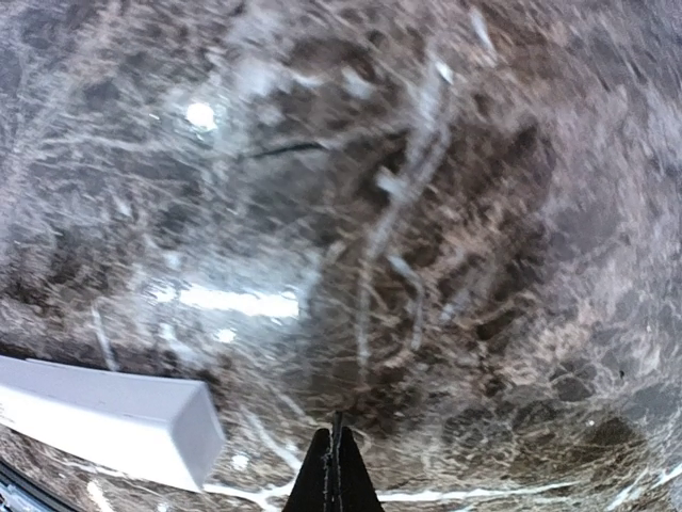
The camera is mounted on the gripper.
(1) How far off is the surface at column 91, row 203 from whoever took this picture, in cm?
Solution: Roughly 9cm from the viewpoint.
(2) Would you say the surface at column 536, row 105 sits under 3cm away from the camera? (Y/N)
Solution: N
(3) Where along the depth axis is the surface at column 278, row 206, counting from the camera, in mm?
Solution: Maybe 84mm.
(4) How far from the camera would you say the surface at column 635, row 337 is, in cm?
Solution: 8cm, roughly.
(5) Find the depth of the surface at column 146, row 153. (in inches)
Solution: Depth: 3in.
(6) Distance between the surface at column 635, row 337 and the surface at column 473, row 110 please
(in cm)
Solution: ~8cm
